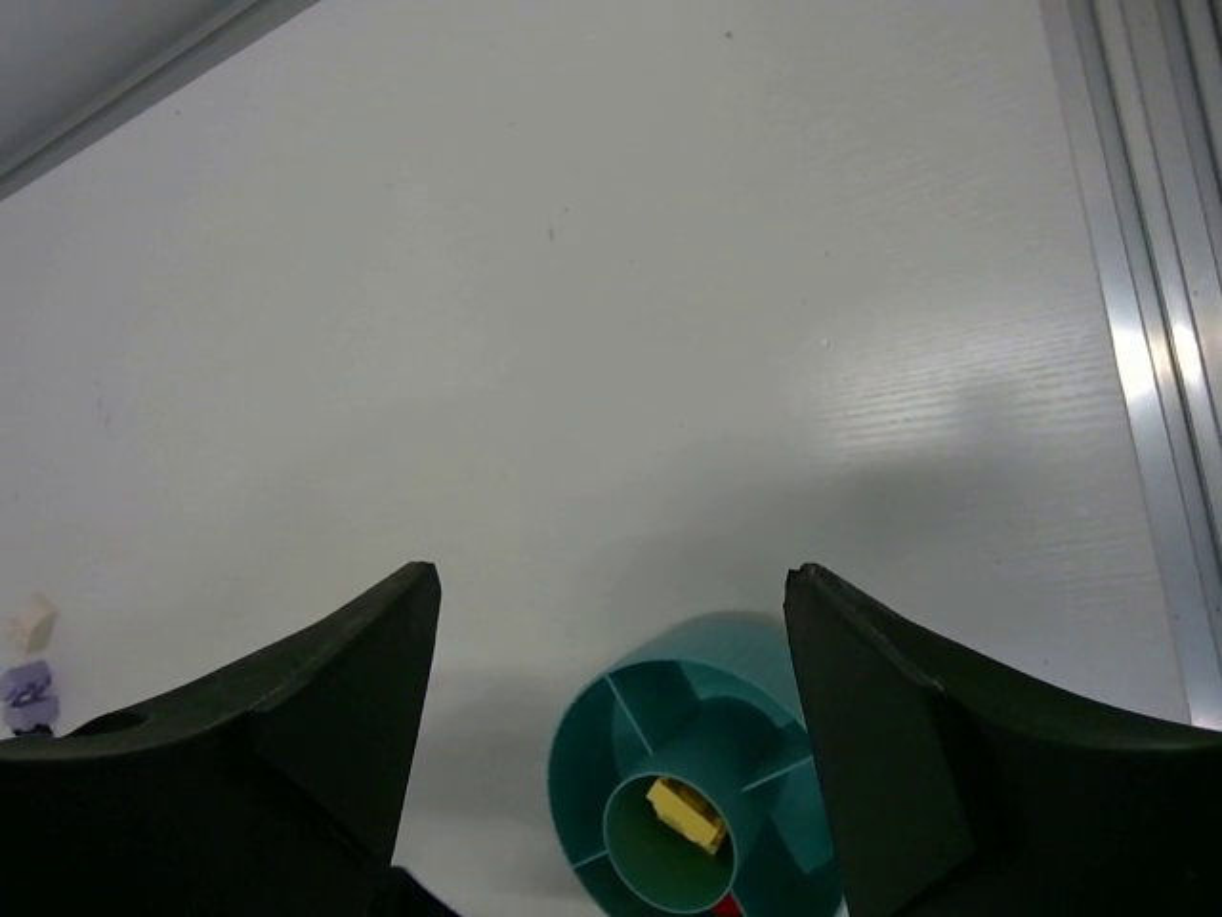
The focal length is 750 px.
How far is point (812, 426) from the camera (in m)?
0.397
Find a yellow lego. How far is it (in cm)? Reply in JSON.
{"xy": [680, 807], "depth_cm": 31.2}
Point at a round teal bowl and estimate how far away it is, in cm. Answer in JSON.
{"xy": [697, 707], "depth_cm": 39.9}
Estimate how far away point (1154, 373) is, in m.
0.334
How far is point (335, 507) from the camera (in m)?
0.545
